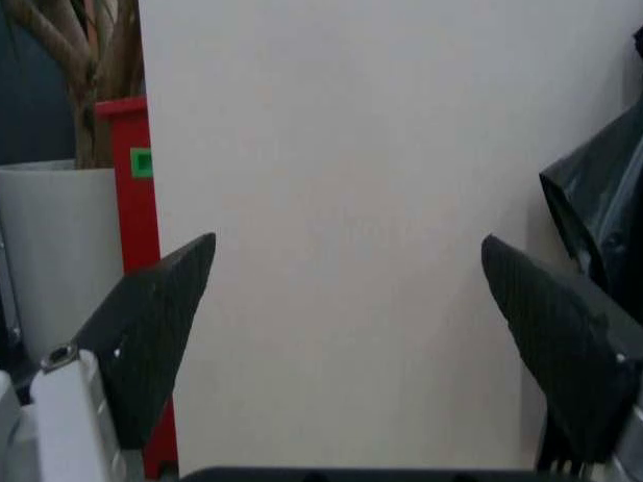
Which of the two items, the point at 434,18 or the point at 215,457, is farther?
the point at 215,457

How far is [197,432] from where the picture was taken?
50.3 cm

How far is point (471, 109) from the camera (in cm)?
38.3

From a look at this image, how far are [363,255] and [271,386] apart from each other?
7.62 inches

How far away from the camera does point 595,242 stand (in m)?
0.311

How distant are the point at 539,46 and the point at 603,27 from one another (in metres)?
0.062

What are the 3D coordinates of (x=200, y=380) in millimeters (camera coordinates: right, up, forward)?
(-176, -153, 487)

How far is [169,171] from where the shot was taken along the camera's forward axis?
44.3 cm

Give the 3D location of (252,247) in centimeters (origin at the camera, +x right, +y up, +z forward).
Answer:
(-9.0, -0.7, 44.4)

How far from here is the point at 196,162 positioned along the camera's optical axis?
43.6 centimetres

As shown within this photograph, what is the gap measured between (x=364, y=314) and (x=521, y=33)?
0.987ft

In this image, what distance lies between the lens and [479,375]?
432 millimetres

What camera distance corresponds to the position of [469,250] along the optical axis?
0.408 meters

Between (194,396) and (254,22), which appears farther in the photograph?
(194,396)

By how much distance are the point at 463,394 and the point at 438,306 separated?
98mm

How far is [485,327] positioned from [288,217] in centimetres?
27.0

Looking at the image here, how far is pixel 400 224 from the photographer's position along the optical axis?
0.415 metres

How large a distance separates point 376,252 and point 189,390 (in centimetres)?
31.6

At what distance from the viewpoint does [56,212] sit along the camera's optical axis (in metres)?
0.658

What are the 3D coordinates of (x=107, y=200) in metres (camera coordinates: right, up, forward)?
(-0.443, 0.063, 0.689)
